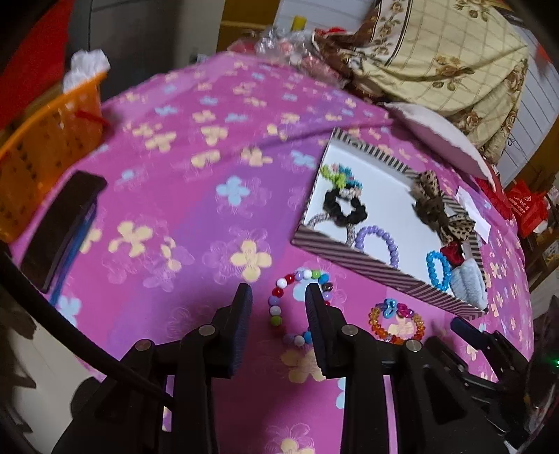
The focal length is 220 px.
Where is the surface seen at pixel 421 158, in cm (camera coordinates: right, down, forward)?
(38.8, -20.6, 46.7)

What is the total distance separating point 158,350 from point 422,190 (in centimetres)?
40.9

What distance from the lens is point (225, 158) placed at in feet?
0.856

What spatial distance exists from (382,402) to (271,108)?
46.6cm

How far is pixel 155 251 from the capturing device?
0.182 metres

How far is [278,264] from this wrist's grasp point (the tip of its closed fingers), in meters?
0.078

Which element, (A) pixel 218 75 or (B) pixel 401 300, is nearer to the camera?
(B) pixel 401 300

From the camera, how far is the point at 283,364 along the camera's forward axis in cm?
15.8

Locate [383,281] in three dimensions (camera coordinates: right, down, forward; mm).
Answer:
(116, 53, 218)

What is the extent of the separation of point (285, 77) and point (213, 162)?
0.498 meters

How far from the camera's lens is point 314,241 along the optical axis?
206 mm

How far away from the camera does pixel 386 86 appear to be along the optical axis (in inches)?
25.07

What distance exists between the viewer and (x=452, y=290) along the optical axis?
24.1 cm

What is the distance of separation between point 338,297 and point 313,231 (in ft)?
0.239

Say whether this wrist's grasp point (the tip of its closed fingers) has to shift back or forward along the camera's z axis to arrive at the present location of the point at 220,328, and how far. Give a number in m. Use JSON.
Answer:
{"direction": "back", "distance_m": 0.050}

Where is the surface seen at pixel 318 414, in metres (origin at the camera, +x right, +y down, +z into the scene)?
(0.034, 0.158, 0.136)

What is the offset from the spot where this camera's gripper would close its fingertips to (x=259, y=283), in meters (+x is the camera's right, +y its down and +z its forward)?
(-0.018, 0.010, 0.063)

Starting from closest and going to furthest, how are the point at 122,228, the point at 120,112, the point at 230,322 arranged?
the point at 230,322 → the point at 122,228 → the point at 120,112

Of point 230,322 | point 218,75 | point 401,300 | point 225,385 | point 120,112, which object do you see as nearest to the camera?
point 230,322

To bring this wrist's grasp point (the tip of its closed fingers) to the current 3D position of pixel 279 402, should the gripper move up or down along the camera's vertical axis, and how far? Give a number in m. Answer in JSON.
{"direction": "down", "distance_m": 0.105}

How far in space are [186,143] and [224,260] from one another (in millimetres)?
182

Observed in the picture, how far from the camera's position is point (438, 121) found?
0.426 metres

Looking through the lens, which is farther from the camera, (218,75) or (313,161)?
(218,75)

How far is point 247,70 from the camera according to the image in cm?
47.6

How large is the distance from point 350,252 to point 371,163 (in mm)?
227

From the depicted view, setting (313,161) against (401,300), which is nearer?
(401,300)

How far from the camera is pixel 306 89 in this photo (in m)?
0.506
